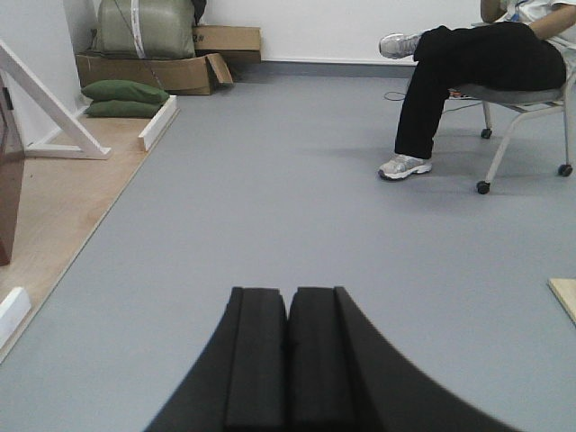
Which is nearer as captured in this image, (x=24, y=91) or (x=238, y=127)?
(x=24, y=91)

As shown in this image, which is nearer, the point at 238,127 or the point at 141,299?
the point at 141,299

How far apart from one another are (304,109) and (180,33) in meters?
0.932

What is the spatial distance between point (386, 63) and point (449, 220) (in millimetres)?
1996

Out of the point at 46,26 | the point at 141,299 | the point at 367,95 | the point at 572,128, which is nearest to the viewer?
the point at 141,299

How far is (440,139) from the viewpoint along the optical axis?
2494mm

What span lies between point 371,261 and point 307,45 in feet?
7.611

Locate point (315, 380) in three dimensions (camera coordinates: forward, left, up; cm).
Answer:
(10.3, -0.6, -4.1)

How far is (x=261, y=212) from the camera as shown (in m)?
1.821

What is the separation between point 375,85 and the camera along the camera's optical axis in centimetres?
332.7

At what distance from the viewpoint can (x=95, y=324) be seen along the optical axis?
1.291 m

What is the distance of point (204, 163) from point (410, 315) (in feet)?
4.136

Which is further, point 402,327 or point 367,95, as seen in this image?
point 367,95

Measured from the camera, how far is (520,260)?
1589 mm

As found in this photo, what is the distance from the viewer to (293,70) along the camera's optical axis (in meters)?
3.499

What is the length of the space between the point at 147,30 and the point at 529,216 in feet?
7.902

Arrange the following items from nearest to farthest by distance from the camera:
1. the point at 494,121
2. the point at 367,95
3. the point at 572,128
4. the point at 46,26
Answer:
1. the point at 572,128
2. the point at 46,26
3. the point at 494,121
4. the point at 367,95

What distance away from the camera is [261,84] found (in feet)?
10.880

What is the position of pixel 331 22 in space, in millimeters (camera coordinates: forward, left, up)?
(3306, -327, 1328)

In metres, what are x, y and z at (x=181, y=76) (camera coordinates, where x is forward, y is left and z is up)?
(2.961, 0.700, 0.839)

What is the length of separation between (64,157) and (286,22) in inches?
76.12

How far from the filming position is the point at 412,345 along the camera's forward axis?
125.4cm

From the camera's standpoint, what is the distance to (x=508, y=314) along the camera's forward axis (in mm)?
1364
